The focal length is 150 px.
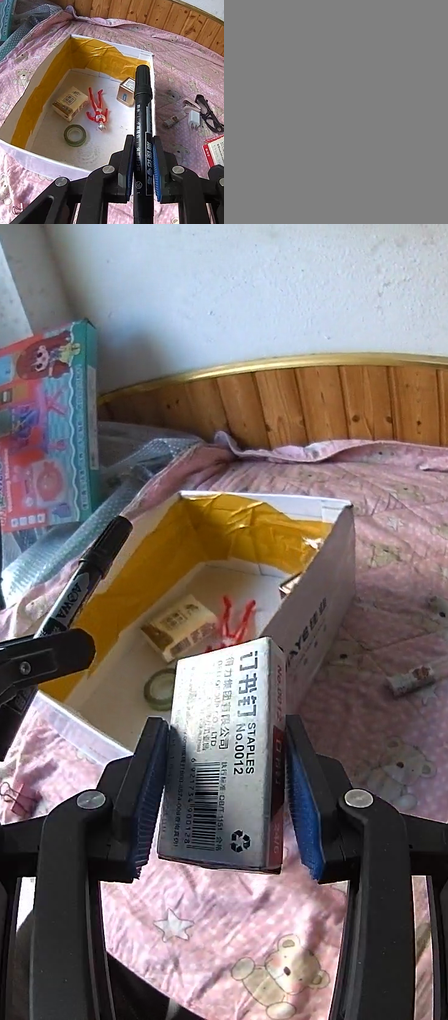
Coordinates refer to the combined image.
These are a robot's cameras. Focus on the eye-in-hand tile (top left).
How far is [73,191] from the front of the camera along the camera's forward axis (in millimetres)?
73

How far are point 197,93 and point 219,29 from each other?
0.419m

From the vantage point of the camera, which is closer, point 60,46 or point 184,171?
point 184,171

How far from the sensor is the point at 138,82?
5.17 inches

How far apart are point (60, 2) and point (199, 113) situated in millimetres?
801

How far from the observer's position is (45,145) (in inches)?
11.85

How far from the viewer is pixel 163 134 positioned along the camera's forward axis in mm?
359

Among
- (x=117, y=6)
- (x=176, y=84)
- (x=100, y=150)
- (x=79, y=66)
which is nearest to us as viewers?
(x=100, y=150)

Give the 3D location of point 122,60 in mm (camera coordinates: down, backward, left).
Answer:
(-134, -390, -24)

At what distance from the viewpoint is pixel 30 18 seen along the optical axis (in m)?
0.517

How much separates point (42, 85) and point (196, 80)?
1.692 ft

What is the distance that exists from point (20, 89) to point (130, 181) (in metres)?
0.401

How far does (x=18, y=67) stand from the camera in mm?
387

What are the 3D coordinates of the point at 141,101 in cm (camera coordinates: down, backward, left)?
(-0.8, -12.2, -2.3)

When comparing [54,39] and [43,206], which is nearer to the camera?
[43,206]

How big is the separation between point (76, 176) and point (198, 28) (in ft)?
2.537

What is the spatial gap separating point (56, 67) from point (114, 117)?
7.29 inches

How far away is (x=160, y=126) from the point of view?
14.67 inches

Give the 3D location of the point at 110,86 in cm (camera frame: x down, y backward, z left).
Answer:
(-7.3, -43.2, 0.5)

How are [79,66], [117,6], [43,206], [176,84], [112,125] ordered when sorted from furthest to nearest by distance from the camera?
[117,6]
[176,84]
[79,66]
[112,125]
[43,206]

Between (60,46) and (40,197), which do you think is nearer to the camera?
(40,197)

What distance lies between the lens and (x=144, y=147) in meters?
0.106

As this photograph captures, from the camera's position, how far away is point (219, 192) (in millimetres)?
54
